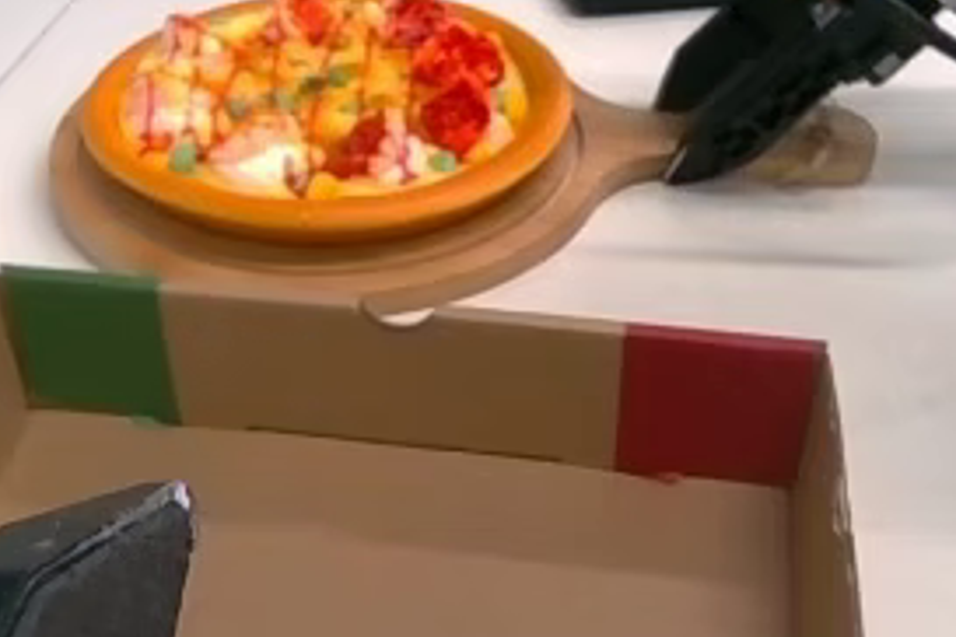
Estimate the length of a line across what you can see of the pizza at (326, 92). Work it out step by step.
Actual size ~ 13.4 cm
Edges: (127, 92), (523, 92)
Size in the image = 523 - 127 = 396 px
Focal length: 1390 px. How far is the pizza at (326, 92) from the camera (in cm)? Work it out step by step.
Depth = focal length * actual size / size in the image = 1390 * 13.4 / 396 = 47.0 cm
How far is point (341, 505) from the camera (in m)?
0.35
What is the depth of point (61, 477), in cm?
35.4
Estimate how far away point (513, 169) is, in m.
0.44
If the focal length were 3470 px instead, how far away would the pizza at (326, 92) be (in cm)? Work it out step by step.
Depth = focal length * actual size / size in the image = 3470 * 13.4 / 396 = 117.4 cm
